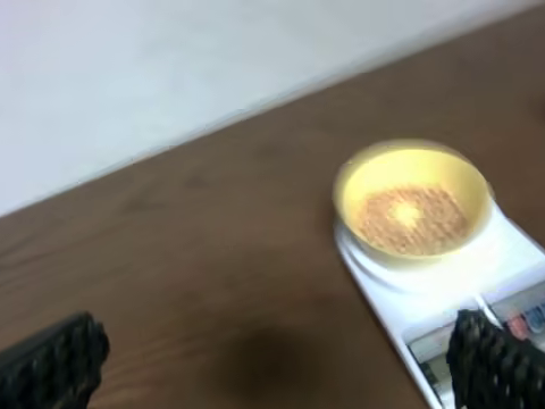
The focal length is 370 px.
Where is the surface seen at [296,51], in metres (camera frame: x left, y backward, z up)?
(-0.037, -0.560, 0.232)

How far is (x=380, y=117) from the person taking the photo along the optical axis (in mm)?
494

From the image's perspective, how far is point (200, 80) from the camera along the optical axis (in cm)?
52.4

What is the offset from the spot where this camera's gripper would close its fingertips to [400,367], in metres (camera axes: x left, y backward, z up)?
(-0.095, -0.181, -0.090)

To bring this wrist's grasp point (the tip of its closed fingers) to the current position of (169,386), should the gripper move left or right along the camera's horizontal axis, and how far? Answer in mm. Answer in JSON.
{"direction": "left", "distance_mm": 87}

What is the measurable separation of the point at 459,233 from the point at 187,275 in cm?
26.0

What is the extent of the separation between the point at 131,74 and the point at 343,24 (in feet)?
1.07

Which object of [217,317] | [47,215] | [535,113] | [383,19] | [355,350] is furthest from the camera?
[383,19]

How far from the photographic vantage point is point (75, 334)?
0.09 meters

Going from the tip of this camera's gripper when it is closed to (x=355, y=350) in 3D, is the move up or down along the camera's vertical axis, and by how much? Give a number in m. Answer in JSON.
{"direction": "down", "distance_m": 0.083}

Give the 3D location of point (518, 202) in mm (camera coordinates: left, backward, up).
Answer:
(-243, -356, 2)

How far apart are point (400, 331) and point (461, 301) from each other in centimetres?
5.5

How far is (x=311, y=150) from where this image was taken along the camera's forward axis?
478 millimetres

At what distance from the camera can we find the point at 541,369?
0.07 m

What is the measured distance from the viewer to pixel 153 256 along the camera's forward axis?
1.347 ft

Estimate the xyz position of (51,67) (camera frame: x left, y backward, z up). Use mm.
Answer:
(263, -441, 163)

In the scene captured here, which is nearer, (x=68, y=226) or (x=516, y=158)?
(x=516, y=158)

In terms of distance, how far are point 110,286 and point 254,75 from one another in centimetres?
35.4

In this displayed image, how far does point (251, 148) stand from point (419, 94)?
247 mm

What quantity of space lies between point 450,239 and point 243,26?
38.9cm

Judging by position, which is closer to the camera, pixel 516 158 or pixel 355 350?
pixel 355 350

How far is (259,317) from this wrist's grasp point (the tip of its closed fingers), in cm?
24.5

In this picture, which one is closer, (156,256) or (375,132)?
(156,256)

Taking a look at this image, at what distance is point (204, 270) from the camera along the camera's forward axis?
1.250ft

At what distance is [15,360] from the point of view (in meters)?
0.07

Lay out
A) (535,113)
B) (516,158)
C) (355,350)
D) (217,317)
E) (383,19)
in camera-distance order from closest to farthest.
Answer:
(355,350) < (217,317) < (516,158) < (535,113) < (383,19)

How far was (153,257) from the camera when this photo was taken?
1.347 feet
